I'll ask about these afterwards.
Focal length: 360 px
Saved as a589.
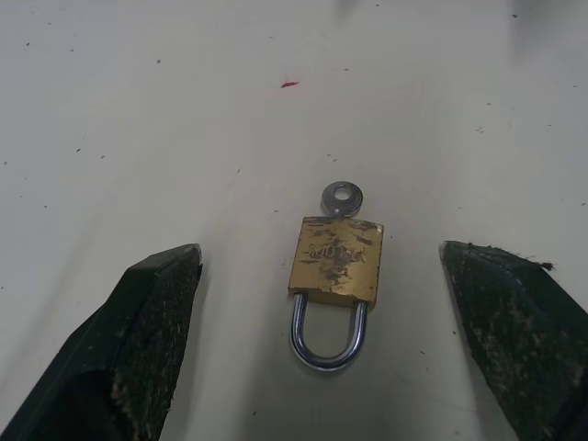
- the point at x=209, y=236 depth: 115 millimeters
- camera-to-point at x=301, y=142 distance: 129 millimeters
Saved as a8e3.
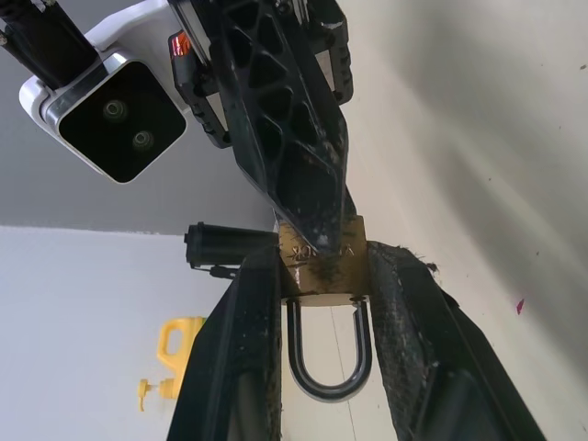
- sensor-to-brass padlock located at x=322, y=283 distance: 87 millimeters
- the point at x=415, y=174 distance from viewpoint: 243 millimeters
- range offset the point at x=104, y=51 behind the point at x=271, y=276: 54 millimeters
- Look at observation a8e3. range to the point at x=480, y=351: 62 millimeters
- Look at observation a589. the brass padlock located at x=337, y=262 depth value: 95 millimeters
